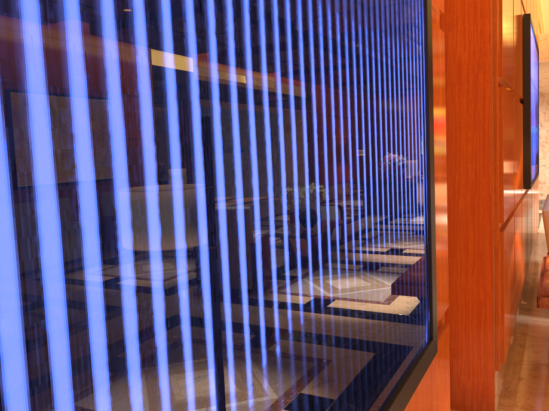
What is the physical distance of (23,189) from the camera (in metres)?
0.25

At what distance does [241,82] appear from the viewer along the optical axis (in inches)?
16.3

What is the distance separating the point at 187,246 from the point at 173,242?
0.02m

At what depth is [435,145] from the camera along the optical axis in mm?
1309

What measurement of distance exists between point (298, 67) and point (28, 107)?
0.99 feet

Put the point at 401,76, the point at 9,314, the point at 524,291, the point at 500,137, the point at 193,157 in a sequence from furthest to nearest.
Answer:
1. the point at 524,291
2. the point at 500,137
3. the point at 401,76
4. the point at 193,157
5. the point at 9,314

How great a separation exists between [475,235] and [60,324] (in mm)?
2924

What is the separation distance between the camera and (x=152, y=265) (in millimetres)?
326

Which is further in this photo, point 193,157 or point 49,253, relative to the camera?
point 193,157

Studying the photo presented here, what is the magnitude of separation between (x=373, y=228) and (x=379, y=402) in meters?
0.24

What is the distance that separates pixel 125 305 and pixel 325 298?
30 centimetres

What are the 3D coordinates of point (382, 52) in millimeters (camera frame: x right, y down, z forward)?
(151, -215, 737)

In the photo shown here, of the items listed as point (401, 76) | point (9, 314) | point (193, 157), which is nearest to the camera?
point (9, 314)

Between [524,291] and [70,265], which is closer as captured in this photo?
[70,265]

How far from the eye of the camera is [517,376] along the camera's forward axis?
137 inches

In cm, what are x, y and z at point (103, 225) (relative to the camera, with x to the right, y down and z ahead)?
(-9, 1, 29)

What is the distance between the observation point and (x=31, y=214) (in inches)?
9.9

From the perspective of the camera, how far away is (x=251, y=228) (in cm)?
43

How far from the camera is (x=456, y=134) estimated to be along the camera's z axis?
9.54ft

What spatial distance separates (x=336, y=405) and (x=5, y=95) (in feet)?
1.61

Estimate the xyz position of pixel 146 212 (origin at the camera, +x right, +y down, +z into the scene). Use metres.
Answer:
(-0.08, 0.00, 0.32)

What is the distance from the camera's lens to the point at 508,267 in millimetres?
3163

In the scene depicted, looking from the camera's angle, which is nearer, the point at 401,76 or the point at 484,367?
the point at 401,76
